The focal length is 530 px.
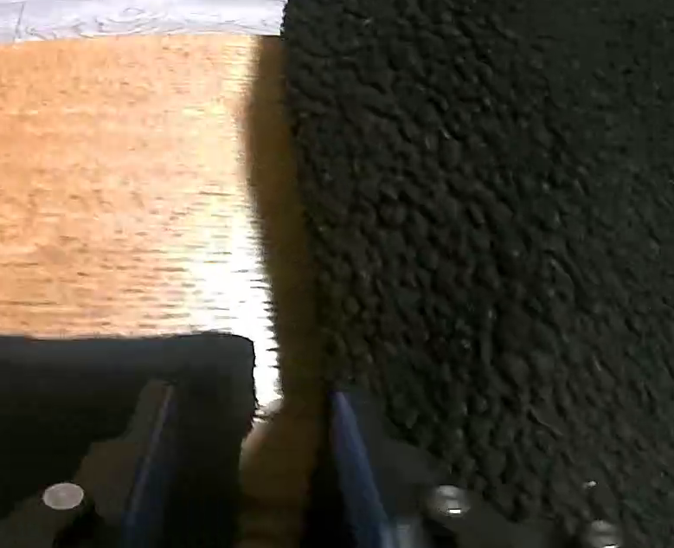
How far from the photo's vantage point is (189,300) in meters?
0.144

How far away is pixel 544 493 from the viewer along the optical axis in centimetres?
11.1

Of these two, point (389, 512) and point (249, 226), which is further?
point (249, 226)

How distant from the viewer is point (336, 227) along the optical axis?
0.429ft

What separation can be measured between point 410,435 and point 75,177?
0.117 meters

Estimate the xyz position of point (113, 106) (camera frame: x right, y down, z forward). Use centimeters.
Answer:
(-6.8, -5.2, 14.9)

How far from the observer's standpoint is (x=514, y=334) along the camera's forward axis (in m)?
0.120

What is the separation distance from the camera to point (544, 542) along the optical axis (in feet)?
0.229

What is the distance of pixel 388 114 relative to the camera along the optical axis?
13.6cm

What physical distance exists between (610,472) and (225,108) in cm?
15.0

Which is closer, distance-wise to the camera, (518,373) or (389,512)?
(389,512)

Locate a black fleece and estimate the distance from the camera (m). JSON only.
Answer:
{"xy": [549, 173], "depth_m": 0.135}

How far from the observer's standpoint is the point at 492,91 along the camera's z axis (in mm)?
140

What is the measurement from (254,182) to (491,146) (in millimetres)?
69

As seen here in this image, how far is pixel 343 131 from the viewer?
137mm

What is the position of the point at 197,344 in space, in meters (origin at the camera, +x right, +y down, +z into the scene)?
(-0.038, 0.019, 0.141)

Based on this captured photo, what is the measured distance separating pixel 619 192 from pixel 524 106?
3.7 centimetres
